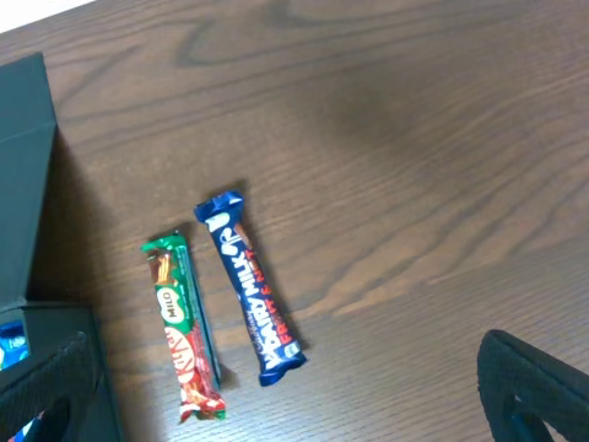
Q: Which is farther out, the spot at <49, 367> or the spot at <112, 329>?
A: the spot at <112, 329>
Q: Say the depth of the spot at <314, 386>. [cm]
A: 30.2 centimeters
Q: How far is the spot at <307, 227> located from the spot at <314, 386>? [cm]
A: 12.2 centimeters
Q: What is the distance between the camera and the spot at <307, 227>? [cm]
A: 32.5 centimeters
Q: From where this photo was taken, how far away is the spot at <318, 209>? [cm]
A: 32.8 centimeters
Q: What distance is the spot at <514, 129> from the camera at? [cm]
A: 33.4 centimeters
